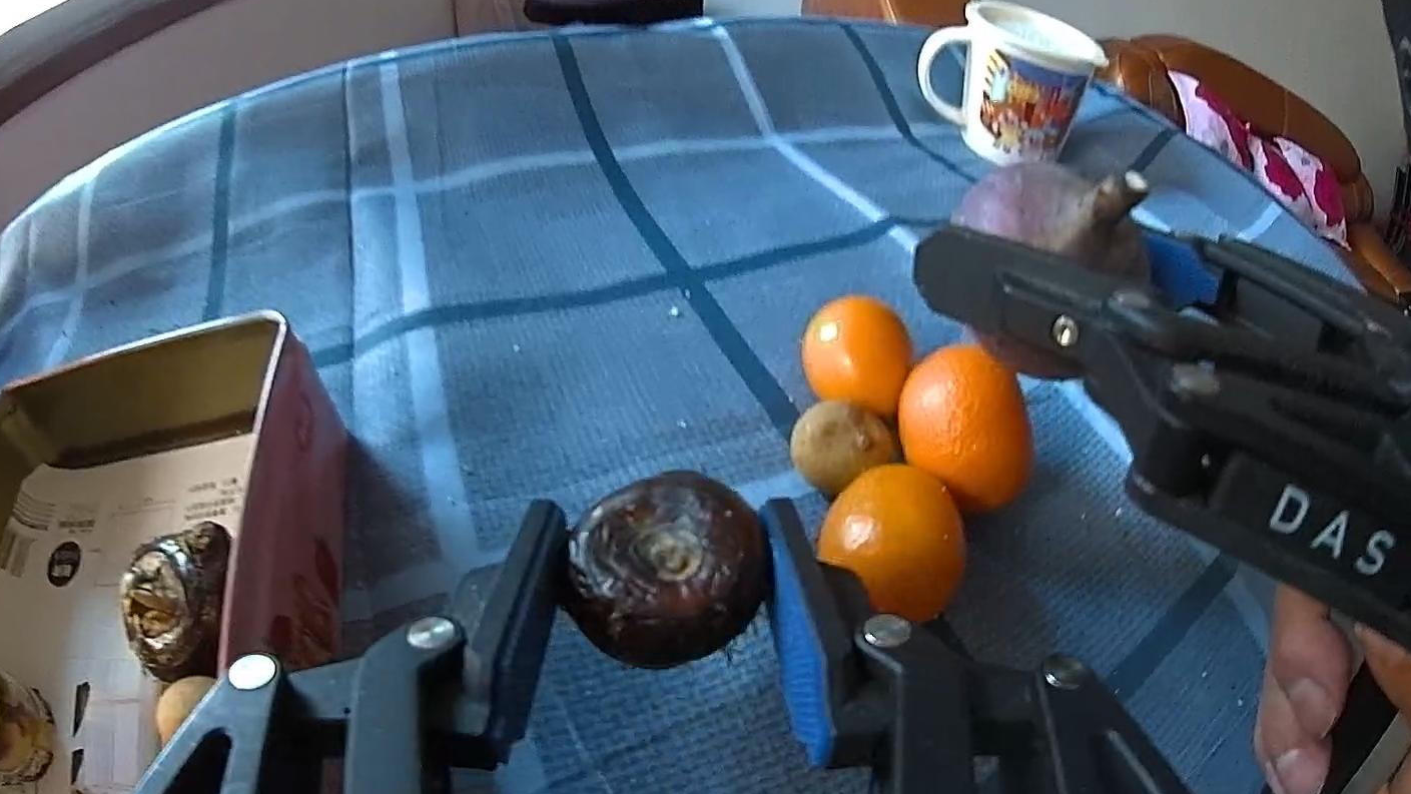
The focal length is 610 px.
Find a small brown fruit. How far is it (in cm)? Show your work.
Position in the image: (835, 442)
Edge pixels: (796, 467), (878, 417)
Apparent size = sqrt((878 - 796)^2 + (467 - 417)^2) = 96 px
Actual size ≈ 2.6 cm
Distance from the camera = focal length * actual size / apparent size = 610 * 2.6 / 96 = 16.5 cm
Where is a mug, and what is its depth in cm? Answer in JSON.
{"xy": [1029, 66], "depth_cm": 28.7}
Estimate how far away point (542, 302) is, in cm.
22.5
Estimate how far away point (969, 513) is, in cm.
14.4
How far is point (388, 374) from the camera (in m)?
0.194
